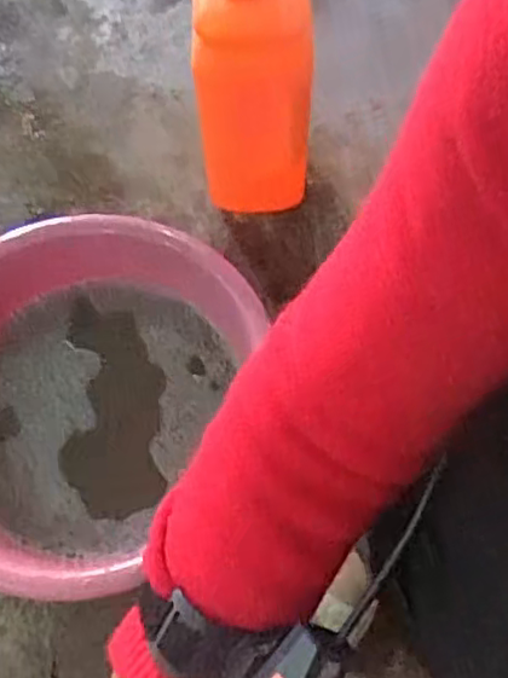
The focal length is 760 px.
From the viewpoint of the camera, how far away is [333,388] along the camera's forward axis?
301 millimetres

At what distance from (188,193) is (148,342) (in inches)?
7.94

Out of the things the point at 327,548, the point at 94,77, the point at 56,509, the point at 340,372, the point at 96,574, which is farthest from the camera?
the point at 94,77

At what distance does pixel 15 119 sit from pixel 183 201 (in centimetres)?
21.9

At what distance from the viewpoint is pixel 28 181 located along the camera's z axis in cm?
84.9

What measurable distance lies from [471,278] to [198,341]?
51.5cm

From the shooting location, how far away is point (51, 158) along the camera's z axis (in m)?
0.85

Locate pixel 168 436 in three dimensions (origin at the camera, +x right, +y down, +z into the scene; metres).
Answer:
(-0.080, 0.092, 0.717)

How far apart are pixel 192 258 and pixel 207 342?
0.08m

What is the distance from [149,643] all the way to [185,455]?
0.34 metres

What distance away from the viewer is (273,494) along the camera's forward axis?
0.33 m

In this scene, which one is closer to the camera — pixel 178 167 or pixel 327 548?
pixel 327 548

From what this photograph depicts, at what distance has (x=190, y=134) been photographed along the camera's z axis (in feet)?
2.88

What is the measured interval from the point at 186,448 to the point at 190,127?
1.279 feet

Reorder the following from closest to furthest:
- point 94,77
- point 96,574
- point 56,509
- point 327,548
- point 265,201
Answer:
point 327,548 → point 96,574 → point 56,509 → point 265,201 → point 94,77

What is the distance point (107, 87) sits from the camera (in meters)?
0.90

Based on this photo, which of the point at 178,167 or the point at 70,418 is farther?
the point at 178,167

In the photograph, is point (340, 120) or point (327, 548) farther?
point (340, 120)

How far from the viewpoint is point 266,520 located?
33.2 cm

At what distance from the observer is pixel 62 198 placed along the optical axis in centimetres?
85.3

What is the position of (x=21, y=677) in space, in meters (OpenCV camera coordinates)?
(-0.199, 0.290, 0.661)

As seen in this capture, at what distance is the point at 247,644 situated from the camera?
1.157 feet

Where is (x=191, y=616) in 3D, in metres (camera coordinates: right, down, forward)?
(-0.028, 0.125, 0.346)
